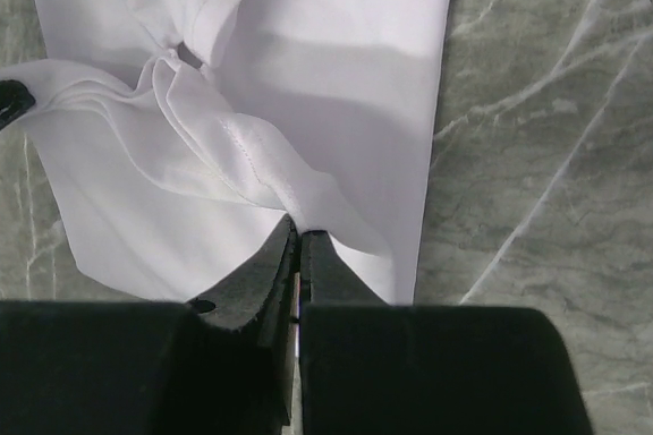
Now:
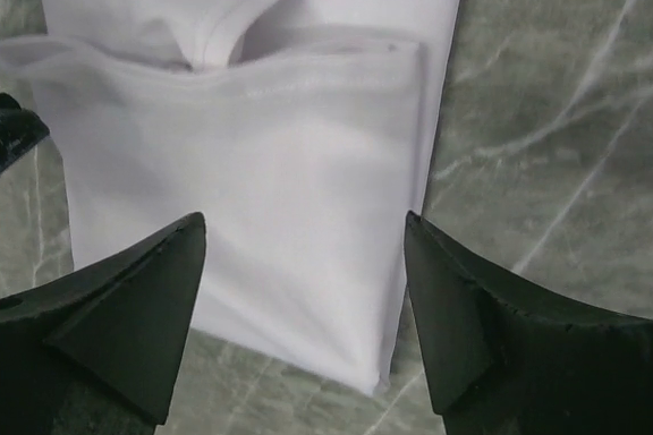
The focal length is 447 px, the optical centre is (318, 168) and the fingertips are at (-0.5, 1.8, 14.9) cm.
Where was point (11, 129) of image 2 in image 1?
[0, 98]
